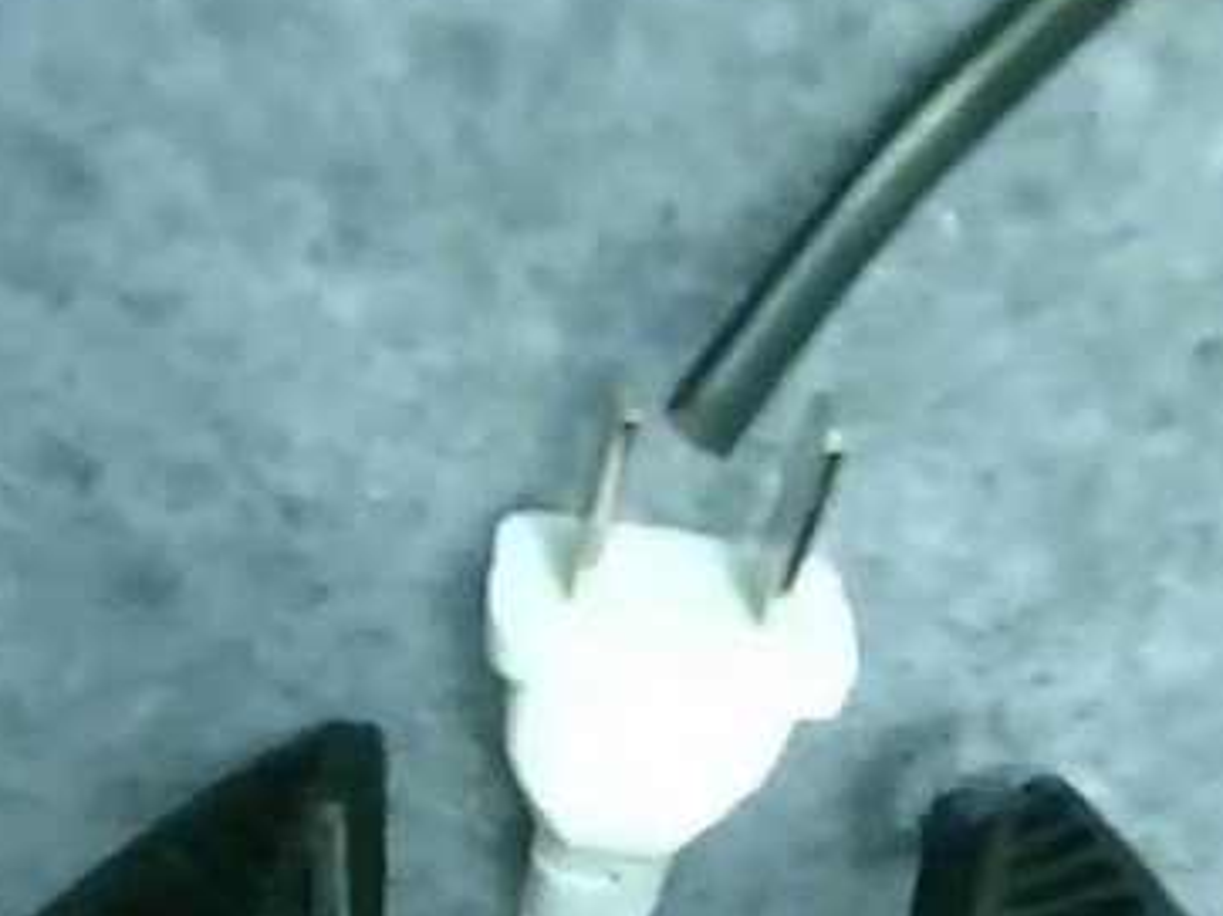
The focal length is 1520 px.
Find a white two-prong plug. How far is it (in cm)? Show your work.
Pixel: (660, 657)
Edges: (508, 714), (848, 686)
Span in the image = √((848 - 508)² + (714 - 686)²) = 341 px
Real span ≈ 2.2 cm
Distance = focal length × real span / span in the image = 1520 × 2.2 / 341 = 9.8 cm
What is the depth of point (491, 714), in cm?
11.0
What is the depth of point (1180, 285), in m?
0.092
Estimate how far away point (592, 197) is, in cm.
9.0
